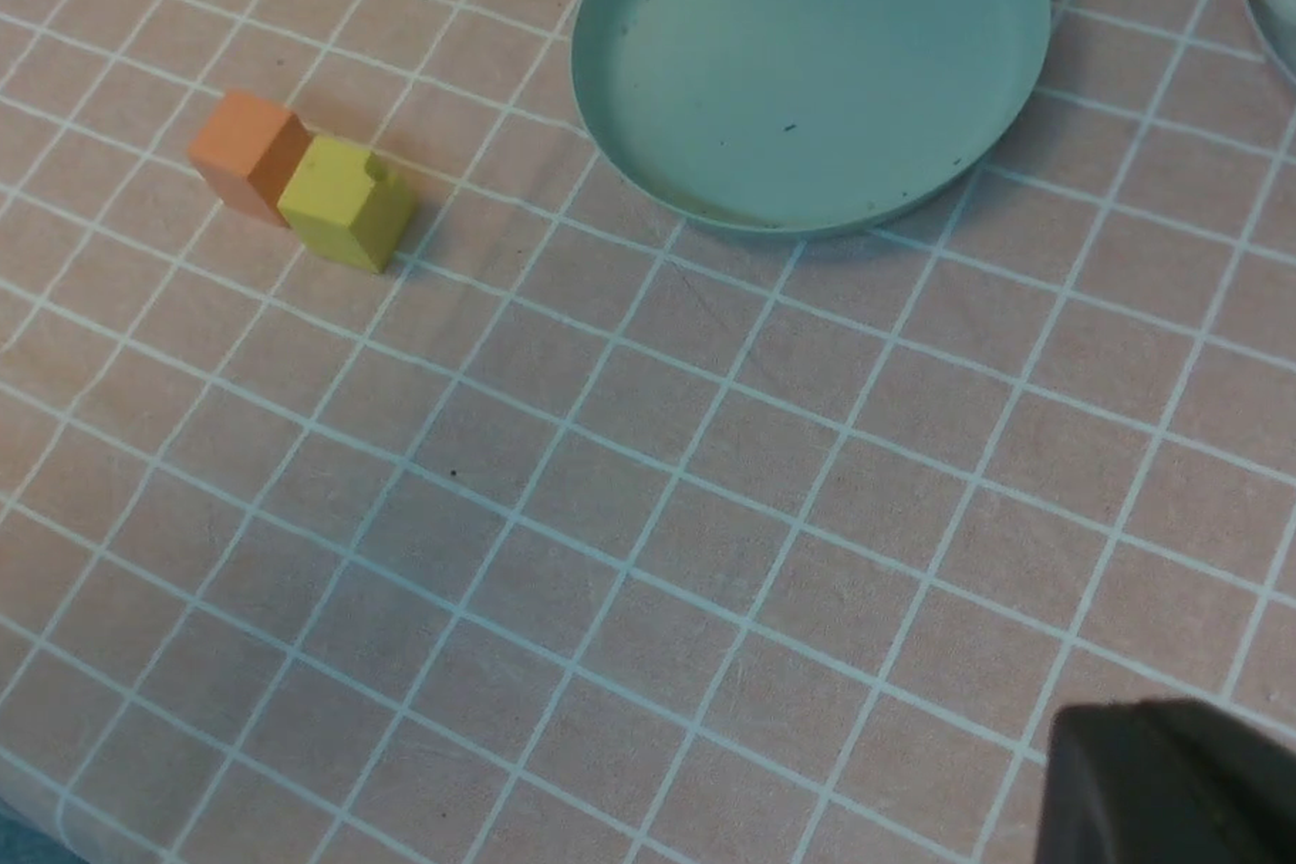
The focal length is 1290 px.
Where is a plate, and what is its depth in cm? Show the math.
Location: (805, 80)
Opposite edges: (576, 95), (1028, 95)
Span in the image = 1028 - 576 = 452 px
Actual span: about 17.5 cm
Depth = focal length * actual span / span in the image = 1290 * 17.5 / 452 = 49.9 cm
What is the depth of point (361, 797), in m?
0.443
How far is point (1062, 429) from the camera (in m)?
0.444
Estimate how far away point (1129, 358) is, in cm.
44.9
